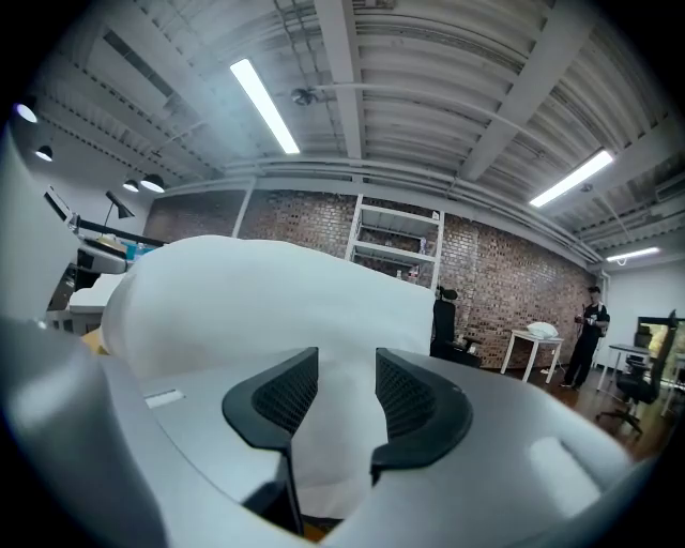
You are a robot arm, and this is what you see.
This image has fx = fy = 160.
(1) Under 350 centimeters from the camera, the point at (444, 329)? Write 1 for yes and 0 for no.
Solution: 1
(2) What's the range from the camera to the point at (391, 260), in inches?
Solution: Approximately 86.9 inches.
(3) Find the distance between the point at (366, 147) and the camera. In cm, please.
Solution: About 204.5 centimeters from the camera.
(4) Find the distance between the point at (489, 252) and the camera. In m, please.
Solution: Looks like 2.047 meters.
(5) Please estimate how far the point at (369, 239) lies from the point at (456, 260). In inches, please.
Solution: It comes to 53.1 inches.
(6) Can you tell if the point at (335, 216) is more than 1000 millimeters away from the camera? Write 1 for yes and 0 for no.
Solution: 1
